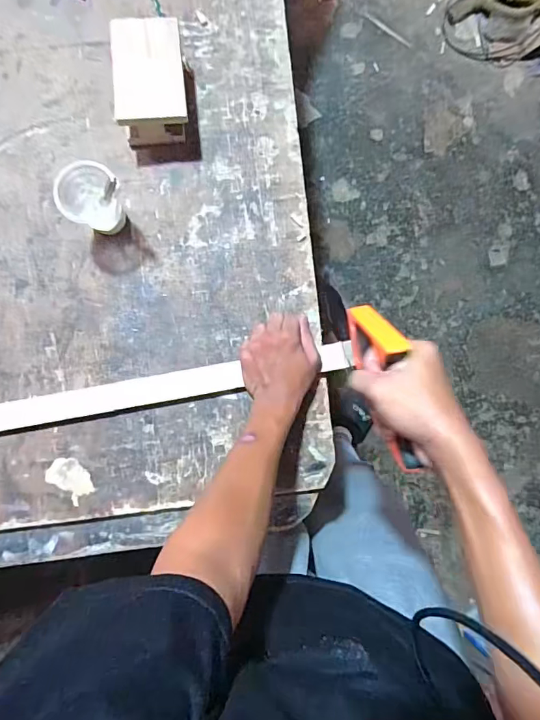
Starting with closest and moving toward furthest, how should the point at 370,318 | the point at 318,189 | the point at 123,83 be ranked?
the point at 370,318 < the point at 123,83 < the point at 318,189

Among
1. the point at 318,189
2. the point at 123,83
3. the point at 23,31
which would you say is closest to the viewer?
the point at 123,83

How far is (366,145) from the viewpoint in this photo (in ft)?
4.524

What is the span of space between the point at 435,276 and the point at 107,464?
3.750 ft

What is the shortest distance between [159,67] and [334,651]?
25.66 inches

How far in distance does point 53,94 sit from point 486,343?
129.4 centimetres

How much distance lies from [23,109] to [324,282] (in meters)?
0.934

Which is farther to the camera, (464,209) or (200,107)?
(464,209)

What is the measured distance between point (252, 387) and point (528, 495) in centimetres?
122.8

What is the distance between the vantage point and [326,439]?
0.626 meters

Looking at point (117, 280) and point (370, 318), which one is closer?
point (370, 318)

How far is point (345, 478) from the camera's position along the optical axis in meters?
0.936

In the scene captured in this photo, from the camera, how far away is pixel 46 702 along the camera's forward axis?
205 mm

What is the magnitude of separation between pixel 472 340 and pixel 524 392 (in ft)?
0.768

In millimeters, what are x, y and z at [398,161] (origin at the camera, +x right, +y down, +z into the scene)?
(393, -608, 1389)

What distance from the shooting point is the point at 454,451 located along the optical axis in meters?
0.349

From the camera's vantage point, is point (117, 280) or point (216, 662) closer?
point (216, 662)

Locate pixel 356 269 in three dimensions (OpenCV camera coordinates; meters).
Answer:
(0.263, -0.275, 1.386)

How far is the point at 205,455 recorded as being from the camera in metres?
0.614

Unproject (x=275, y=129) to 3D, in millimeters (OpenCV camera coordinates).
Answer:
(8, -320, 629)

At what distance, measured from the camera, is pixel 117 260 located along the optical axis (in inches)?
24.07

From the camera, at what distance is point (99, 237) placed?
0.611 m

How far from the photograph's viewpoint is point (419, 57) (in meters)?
1.393
